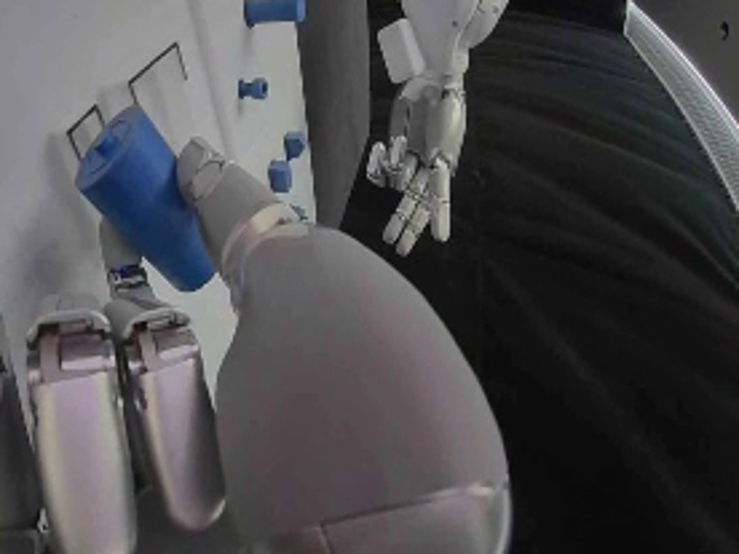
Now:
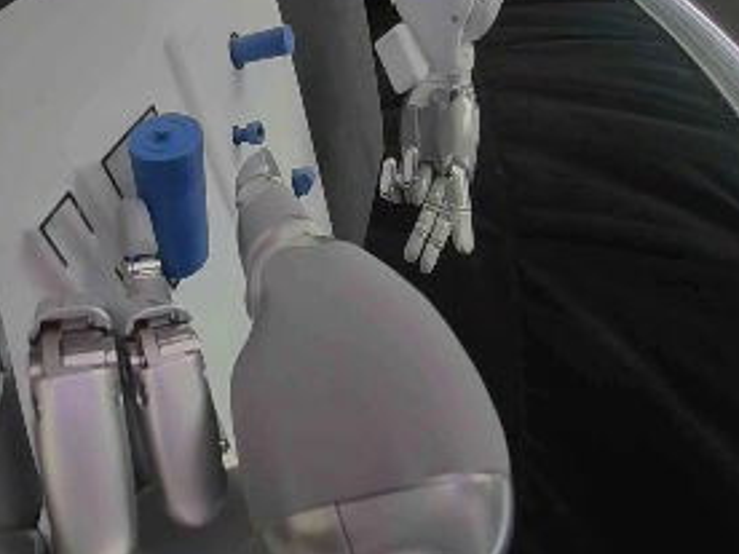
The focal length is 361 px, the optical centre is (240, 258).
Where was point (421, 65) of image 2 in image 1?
[418, 61]
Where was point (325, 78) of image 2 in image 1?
[323, 54]
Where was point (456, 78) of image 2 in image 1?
[449, 79]
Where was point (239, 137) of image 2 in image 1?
[244, 91]
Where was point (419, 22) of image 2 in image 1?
[420, 21]
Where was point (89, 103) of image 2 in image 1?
[117, 30]
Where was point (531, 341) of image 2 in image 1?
[492, 339]
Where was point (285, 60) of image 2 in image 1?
[290, 27]
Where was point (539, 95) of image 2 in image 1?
[525, 110]
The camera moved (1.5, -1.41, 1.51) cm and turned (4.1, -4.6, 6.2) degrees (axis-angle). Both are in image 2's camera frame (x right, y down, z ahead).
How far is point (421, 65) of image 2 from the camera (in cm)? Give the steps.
Same point in image 1: (418, 61)
Lens distortion: too large to triangulate
Estimated depth ~ 30.9 cm
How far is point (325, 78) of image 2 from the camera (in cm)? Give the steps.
Same point in image 1: (323, 54)
Lens distortion: too large to triangulate
Estimated depth ~ 44.7 cm
